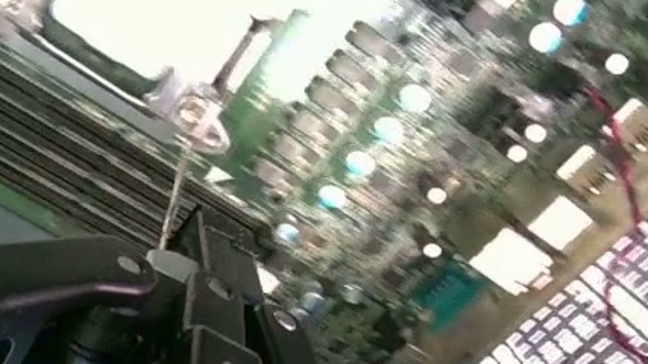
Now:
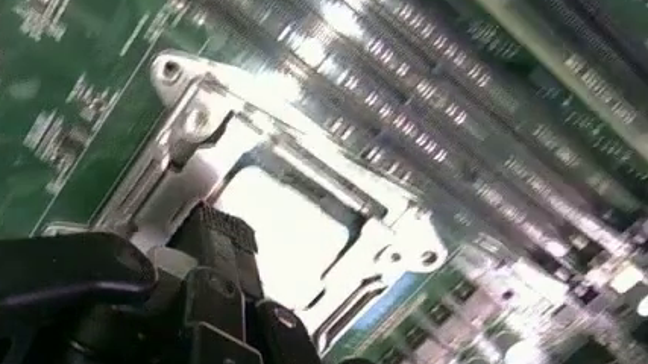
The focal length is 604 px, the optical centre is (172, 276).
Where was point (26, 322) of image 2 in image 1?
on the gripper
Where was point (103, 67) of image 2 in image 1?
out of view
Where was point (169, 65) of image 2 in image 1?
out of view
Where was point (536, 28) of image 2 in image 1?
out of view
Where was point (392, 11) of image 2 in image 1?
out of view
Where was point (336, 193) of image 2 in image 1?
out of view
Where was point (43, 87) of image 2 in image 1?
out of view
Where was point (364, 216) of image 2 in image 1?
out of view
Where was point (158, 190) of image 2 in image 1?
out of view
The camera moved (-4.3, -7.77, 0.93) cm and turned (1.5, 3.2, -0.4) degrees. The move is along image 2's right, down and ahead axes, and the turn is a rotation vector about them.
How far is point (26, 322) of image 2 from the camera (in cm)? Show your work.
In image 1: it moves with the camera, so can't triangulate
Estimated depth: about 9.6 cm
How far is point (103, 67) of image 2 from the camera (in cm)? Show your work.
In image 1: out of view, so can't triangulate
Estimated depth: about 15.2 cm
